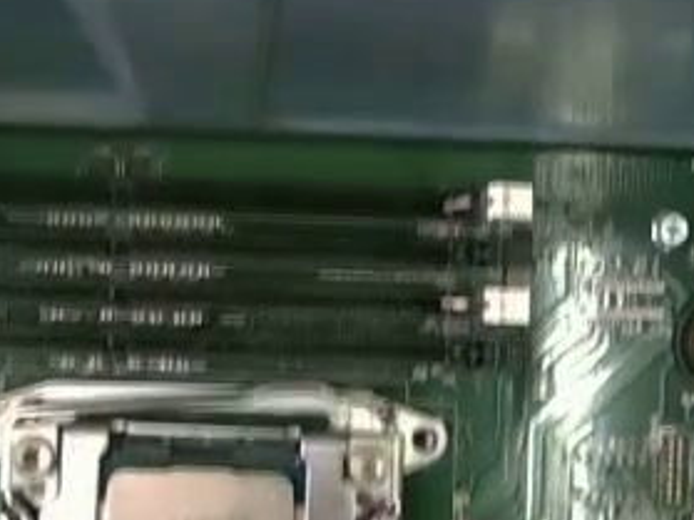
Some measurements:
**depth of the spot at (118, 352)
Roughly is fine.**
20 centimetres

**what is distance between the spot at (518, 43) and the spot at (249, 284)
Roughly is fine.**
9 centimetres

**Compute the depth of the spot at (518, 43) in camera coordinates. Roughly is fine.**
14 centimetres

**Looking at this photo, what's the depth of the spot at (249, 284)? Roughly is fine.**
21 centimetres

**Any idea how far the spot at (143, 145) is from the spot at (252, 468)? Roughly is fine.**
7 centimetres

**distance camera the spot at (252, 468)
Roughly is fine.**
20 centimetres

